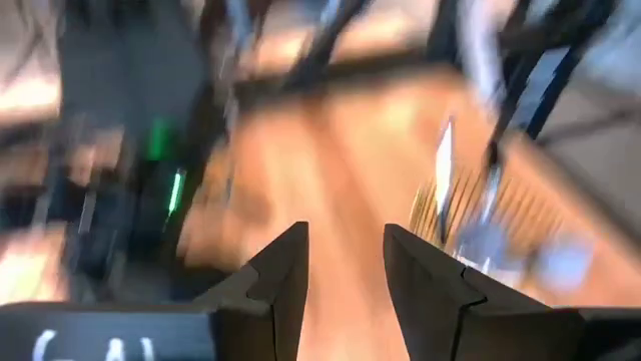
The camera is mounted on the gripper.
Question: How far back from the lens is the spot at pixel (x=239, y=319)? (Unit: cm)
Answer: 3.8

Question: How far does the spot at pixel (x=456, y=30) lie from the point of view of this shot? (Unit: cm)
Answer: 41.2

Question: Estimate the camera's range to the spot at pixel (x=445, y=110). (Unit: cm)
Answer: 41.7

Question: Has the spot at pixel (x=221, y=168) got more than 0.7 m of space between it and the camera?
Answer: no

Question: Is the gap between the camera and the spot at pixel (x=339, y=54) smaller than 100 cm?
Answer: yes

